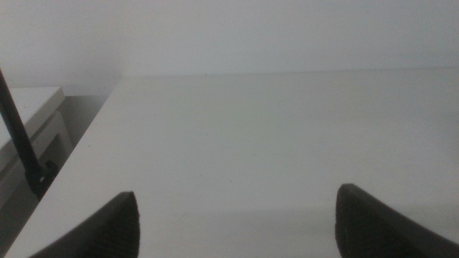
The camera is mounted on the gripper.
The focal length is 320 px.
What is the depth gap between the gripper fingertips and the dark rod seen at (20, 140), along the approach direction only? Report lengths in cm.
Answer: 27.4 cm or so.
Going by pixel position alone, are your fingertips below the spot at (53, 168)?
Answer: Yes.
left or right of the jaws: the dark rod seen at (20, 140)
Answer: Confirmed: left.
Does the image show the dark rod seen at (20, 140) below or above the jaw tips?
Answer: The dark rod seen at (20, 140) appears above the jaw tips in the image.
